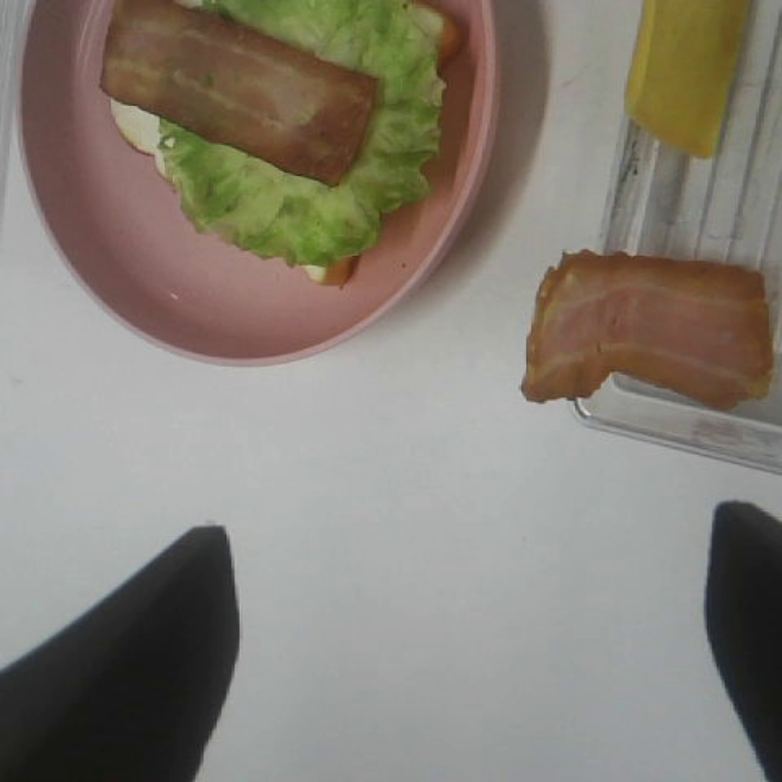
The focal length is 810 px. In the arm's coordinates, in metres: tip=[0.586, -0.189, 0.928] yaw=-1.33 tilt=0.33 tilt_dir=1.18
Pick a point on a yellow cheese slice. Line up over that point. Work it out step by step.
Yellow cheese slice: pixel (689, 39)
Where the gripper would land: (557, 403)
Gap right in the picture ≈ 0.031 m
Gap up in the picture ≈ 0.110 m
Picture right, in the arm's axes = (cos(yaw), sin(yaw)) = (cos(-1.33), sin(-1.33)) = (0.238, -0.971)
Picture up, in the arm's axes = (-sin(yaw), cos(yaw)) = (0.971, 0.238)
Move = gap right · picture right + gap up · picture up = 0.031 · (0.238, -0.971) + 0.110 · (0.971, 0.238) = (0.114, -0.004) m
Target = tip + move = (0.586, -0.189) + (0.114, -0.004) = (0.700, -0.193) m
Length of the move = √(0.114² + (-0.004)²) = 0.114 m
Lined up before the move (within 0.02 m)? 0.114 ≥ 0.02, so no
